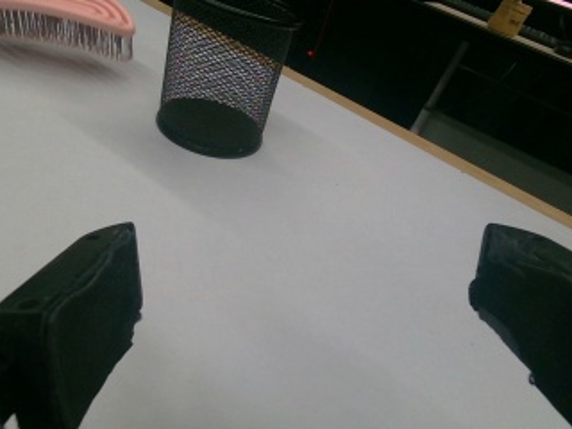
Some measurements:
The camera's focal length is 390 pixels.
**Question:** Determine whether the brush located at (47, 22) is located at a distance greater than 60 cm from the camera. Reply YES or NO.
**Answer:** NO

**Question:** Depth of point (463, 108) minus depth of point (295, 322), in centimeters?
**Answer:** about 140 cm

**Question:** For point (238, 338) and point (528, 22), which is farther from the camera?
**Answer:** point (528, 22)

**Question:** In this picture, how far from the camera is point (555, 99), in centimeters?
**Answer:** about 143 cm

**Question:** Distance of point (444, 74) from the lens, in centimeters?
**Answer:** about 149 cm

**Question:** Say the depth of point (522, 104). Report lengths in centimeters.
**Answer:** about 149 cm

